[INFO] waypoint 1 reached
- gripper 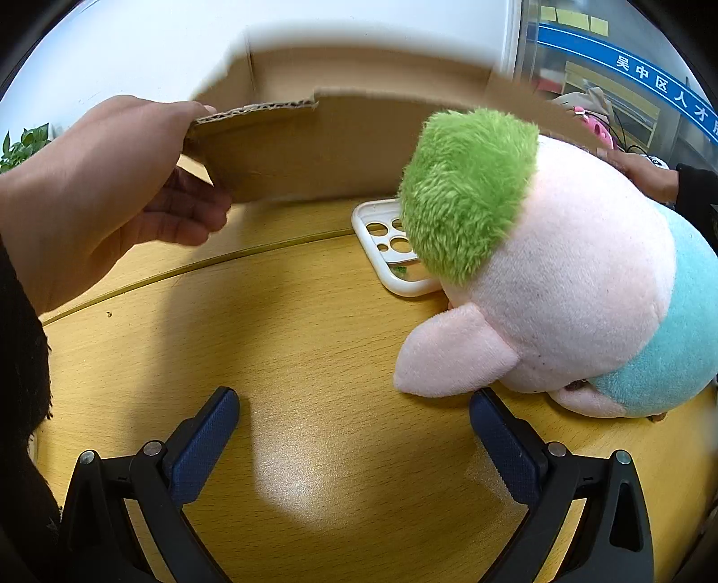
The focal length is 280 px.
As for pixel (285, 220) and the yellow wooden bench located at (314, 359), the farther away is pixel (285, 220).
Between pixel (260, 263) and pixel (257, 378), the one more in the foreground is pixel (257, 378).
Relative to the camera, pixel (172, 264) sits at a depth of 165 millimeters.
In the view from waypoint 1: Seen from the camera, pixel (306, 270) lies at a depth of 161 millimeters.
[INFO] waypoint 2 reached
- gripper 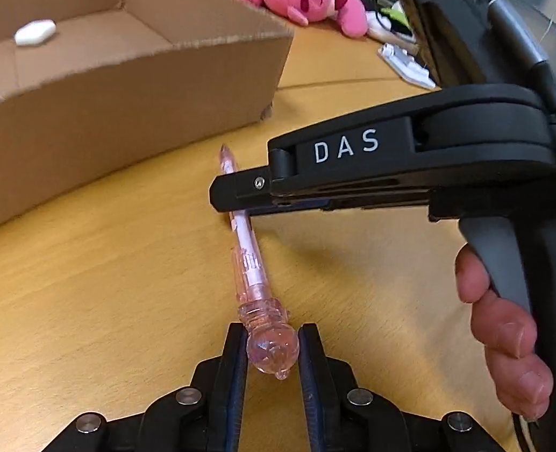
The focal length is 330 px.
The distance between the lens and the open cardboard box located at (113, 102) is 140 millimeters.
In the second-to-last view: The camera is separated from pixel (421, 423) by 110 millimeters.
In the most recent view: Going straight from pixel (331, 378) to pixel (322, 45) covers 460 millimeters.
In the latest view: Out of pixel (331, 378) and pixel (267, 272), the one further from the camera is pixel (267, 272).
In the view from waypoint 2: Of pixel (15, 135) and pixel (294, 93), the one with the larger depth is pixel (294, 93).
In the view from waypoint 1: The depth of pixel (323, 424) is 110 millimeters.
